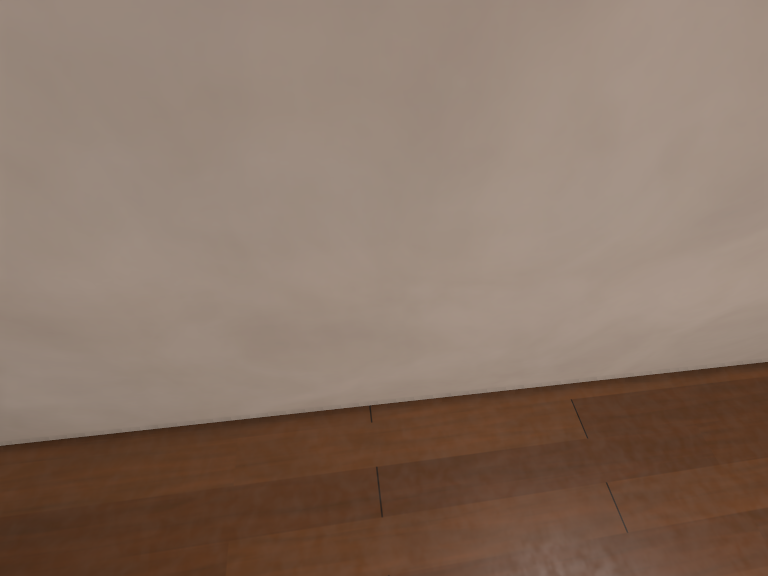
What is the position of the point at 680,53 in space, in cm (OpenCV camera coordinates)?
(31.9, -25.2, 39.1)

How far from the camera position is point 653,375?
1453 mm

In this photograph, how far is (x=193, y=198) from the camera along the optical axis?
462mm

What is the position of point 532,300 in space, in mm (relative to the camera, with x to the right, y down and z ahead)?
(330, 28, 807)

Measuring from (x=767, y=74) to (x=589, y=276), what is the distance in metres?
0.399

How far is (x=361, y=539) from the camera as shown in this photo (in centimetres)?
106.6

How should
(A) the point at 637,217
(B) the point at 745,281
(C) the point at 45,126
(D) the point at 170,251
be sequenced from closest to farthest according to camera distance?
(C) the point at 45,126 → (D) the point at 170,251 → (A) the point at 637,217 → (B) the point at 745,281

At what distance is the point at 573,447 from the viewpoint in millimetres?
1267

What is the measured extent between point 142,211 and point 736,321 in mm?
1513

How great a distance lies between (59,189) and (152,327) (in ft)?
1.095

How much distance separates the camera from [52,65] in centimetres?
32.4

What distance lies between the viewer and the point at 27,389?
836 mm

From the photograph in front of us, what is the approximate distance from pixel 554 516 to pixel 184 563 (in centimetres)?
109.5

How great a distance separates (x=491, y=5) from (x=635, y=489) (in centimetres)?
147.3

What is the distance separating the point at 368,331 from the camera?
82.4 cm

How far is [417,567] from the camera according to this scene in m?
1.040

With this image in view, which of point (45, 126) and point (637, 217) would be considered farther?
point (637, 217)

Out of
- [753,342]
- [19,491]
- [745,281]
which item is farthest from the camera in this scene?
[753,342]

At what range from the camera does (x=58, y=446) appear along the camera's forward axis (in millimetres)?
1136

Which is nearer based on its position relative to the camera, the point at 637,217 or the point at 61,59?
the point at 61,59

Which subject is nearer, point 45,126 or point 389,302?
point 45,126

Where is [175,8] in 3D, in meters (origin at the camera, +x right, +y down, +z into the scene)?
(-0.174, -0.233, 0.302)

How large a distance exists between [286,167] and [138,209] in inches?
7.94
